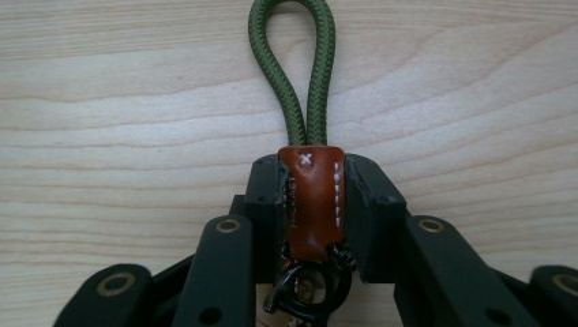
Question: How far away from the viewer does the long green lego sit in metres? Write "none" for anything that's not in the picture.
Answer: none

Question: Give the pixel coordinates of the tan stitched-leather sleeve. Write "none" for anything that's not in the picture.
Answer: x=312, y=200

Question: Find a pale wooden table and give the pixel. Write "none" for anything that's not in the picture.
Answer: x=476, y=102

